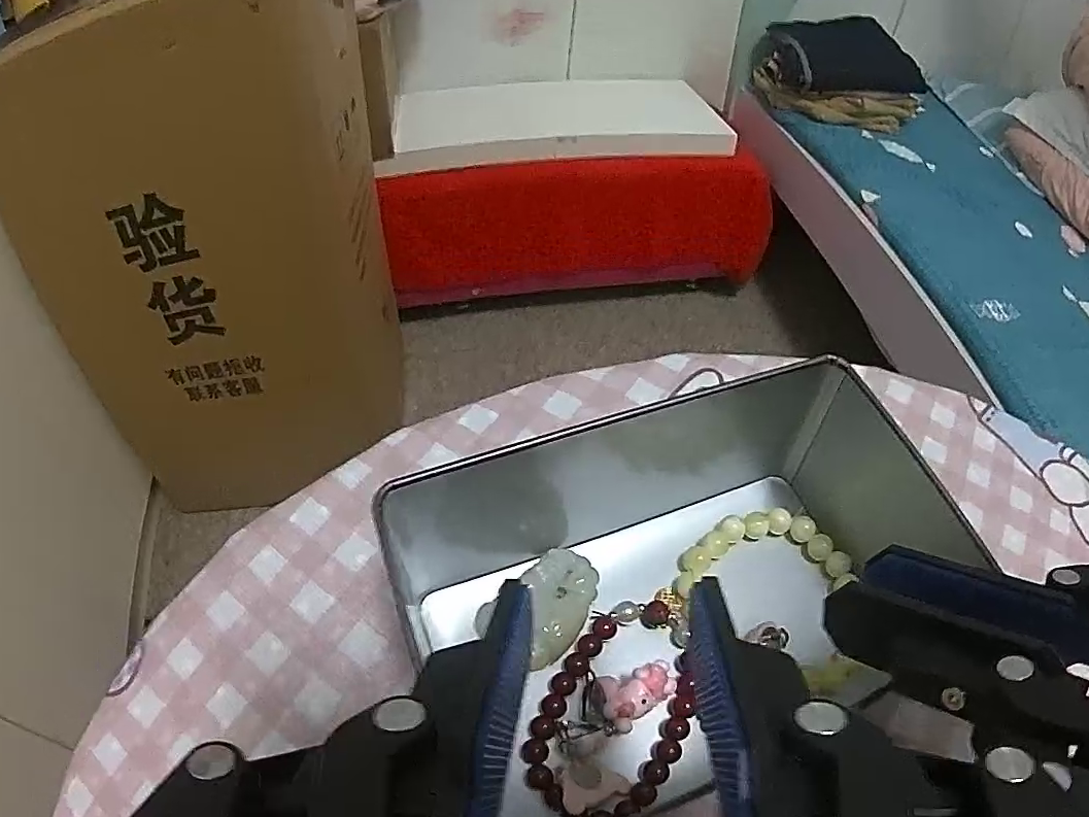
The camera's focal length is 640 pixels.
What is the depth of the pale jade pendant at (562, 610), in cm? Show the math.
True size: about 3.4 cm
Endpoints: (556, 548), (566, 650)
Size in the image = sqrt((566 - 556)^2 + (650 - 548)^2) = 102 px
Distance from the camera = focal length * true size / size in the image = 640 * 3.4 / 102 = 21.3 cm
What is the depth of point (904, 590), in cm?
13.4
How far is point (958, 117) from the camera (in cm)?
131.2
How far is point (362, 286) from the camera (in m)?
0.78
